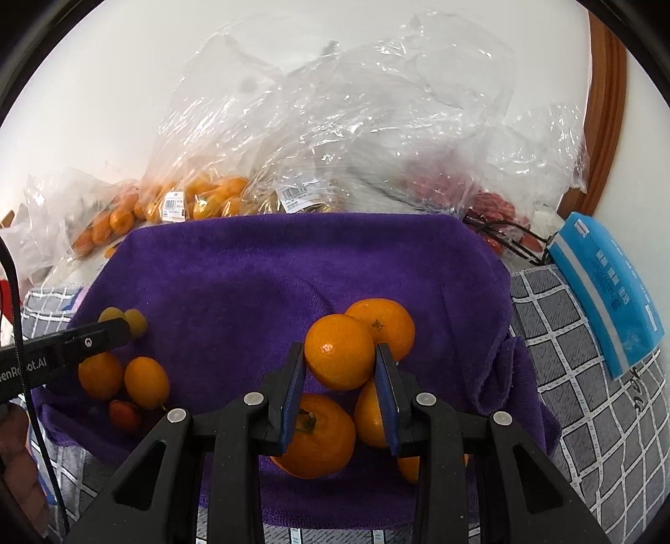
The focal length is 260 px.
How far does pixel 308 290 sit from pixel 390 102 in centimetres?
16.3

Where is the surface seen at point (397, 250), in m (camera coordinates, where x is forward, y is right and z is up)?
(0.211, 0.049, 0.029)

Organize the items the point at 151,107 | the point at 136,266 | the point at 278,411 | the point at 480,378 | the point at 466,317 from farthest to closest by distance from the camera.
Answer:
the point at 151,107
the point at 136,266
the point at 466,317
the point at 480,378
the point at 278,411

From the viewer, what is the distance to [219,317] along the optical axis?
174mm

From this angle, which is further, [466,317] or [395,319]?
[466,317]

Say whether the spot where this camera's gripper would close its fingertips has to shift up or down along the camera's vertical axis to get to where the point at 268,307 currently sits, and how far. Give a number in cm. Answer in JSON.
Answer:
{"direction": "up", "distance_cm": 2.1}

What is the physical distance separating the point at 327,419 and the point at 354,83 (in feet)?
0.76

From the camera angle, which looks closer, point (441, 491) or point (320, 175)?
point (441, 491)

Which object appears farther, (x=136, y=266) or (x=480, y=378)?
(x=136, y=266)

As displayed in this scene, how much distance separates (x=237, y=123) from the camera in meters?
0.23

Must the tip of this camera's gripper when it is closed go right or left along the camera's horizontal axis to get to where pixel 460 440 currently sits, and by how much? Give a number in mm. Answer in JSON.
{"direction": "right", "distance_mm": 32}

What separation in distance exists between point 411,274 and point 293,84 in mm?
237

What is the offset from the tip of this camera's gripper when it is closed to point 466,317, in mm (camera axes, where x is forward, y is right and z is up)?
(28, 83, 15)

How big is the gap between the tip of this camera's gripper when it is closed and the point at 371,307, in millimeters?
30

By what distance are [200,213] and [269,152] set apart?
3.87 inches

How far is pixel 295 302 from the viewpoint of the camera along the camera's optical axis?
7.16 inches

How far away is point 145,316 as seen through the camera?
17.1 cm

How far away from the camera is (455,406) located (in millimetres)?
127

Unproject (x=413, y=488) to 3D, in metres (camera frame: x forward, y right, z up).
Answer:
(0.097, 0.037, -0.103)

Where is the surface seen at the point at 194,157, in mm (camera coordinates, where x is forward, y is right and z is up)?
(240, -168, 149)

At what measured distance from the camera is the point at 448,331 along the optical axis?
0.536 feet

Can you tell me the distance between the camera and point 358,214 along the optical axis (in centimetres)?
20.7

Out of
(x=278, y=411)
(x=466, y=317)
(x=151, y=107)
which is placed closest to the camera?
(x=278, y=411)

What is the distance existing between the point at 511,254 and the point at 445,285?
9.9 centimetres

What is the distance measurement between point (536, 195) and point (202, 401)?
0.42 metres

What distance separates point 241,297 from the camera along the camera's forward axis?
0.614 ft

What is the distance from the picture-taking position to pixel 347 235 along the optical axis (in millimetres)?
211
